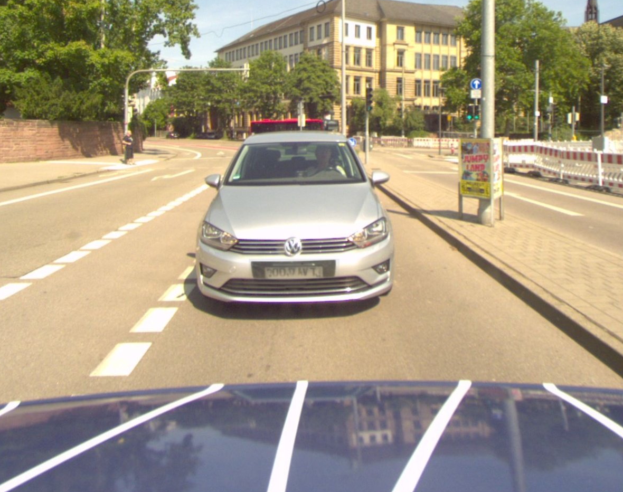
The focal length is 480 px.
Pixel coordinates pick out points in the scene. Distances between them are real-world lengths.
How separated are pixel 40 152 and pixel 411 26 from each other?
62464mm

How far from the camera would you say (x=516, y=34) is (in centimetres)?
5487

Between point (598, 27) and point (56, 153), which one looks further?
point (598, 27)

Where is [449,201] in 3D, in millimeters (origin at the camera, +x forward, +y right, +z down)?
(10319, 2924, -974)

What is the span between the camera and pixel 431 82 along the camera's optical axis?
76061 millimetres

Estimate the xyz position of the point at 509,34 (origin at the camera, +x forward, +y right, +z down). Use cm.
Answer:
(5965, 2623, -2770)

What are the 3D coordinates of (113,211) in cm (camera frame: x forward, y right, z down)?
(1064, -438, -77)

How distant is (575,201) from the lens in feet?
38.4

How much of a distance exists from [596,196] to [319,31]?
6634 centimetres

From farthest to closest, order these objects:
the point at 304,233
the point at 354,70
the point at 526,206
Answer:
the point at 354,70 > the point at 526,206 > the point at 304,233

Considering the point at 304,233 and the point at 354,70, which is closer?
the point at 304,233

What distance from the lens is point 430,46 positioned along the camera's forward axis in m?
74.6

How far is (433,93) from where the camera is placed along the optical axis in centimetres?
7640

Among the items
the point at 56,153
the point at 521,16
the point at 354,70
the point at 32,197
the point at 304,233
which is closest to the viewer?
the point at 304,233

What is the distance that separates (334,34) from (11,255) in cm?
6809

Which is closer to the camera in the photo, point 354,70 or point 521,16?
point 521,16

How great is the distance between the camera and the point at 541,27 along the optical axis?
52.8 metres

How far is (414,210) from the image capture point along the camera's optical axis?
923 cm

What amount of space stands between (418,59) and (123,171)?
6403 centimetres

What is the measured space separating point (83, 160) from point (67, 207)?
19049mm

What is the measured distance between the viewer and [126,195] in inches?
535

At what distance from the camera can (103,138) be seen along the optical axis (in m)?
31.1

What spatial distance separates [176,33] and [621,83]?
59425mm
